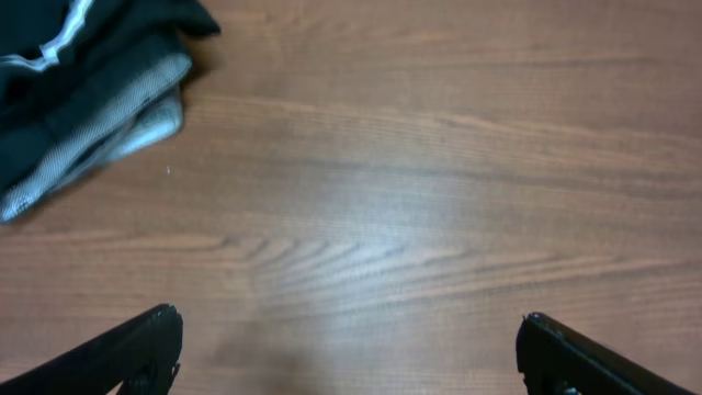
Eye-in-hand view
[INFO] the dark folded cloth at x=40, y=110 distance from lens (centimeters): 28.6
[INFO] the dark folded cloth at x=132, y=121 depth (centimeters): 35.0
